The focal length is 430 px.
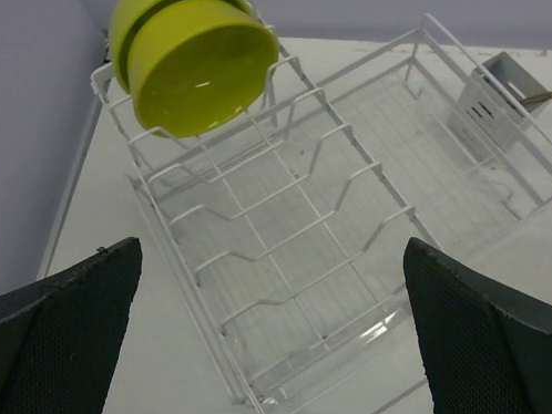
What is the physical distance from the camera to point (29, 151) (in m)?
0.580

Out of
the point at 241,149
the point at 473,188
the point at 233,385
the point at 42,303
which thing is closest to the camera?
the point at 42,303

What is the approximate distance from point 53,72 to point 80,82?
0.212ft

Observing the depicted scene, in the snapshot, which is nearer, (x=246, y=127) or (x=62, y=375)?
(x=62, y=375)

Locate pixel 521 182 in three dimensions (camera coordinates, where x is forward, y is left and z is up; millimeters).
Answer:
(544, -318, 32)

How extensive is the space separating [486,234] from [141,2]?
1.519 feet

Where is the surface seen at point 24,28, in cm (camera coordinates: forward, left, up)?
(55.8, 32.3, 23.1)

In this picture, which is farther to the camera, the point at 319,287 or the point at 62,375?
the point at 319,287

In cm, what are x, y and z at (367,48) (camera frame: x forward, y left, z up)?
(65.5, -14.1, 24.5)

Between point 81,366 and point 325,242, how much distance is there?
17.86 inches

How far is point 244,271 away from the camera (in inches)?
21.48

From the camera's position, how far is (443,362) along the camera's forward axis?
0.112 m

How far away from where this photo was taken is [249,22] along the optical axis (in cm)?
27.8

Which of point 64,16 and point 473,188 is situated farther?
point 64,16

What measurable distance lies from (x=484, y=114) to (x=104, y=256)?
503mm

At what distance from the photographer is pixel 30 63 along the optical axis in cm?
57.1

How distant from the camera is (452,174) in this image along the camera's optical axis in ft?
1.851

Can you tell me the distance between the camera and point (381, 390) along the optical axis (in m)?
0.479

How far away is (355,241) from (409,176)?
118 millimetres

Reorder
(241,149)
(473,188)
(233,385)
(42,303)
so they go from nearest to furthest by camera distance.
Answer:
(42,303), (233,385), (473,188), (241,149)

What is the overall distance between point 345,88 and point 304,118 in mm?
81

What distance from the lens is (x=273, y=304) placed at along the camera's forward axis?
524 millimetres

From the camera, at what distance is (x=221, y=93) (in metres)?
0.346
